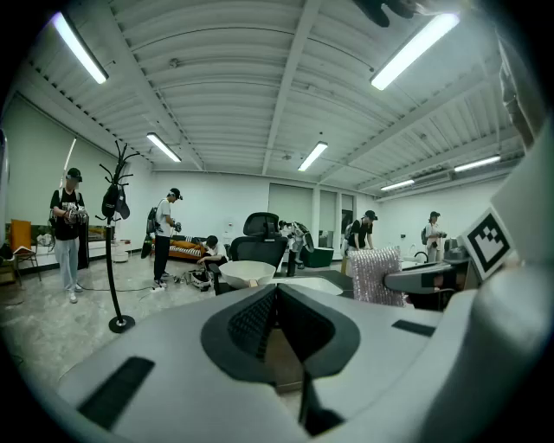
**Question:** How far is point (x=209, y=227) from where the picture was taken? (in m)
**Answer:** 3.7 m

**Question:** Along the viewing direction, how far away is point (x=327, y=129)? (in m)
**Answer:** 2.0 m

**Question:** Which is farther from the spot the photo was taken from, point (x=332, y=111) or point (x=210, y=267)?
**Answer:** Point (x=332, y=111)

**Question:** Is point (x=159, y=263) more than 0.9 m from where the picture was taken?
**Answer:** Yes

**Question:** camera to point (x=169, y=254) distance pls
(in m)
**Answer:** 2.9 m

